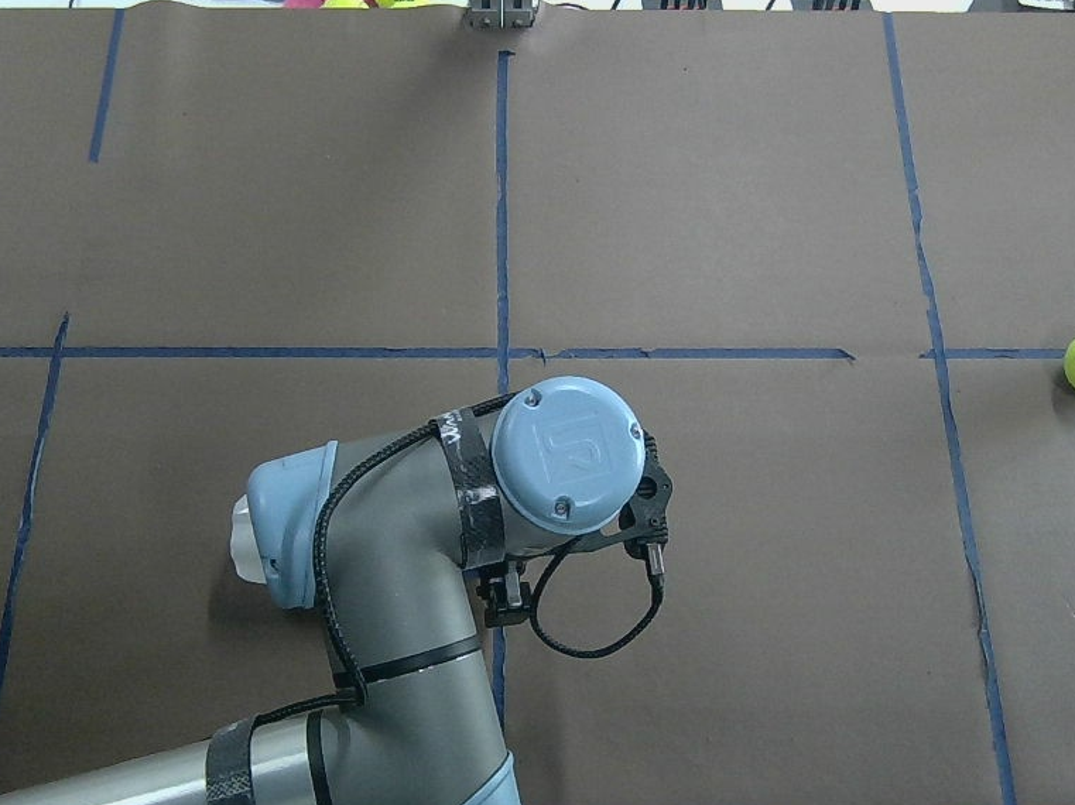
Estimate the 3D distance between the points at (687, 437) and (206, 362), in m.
0.44
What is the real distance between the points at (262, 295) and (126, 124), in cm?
24.1
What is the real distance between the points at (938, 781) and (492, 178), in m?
0.67
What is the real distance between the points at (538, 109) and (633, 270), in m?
0.20
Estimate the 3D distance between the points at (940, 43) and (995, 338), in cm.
34.5
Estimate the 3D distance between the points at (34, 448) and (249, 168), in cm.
33.8
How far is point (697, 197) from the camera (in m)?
0.96
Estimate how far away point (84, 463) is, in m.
0.86
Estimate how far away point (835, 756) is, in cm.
77.3
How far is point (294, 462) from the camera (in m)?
0.48
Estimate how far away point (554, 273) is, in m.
0.93
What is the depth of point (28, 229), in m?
0.94
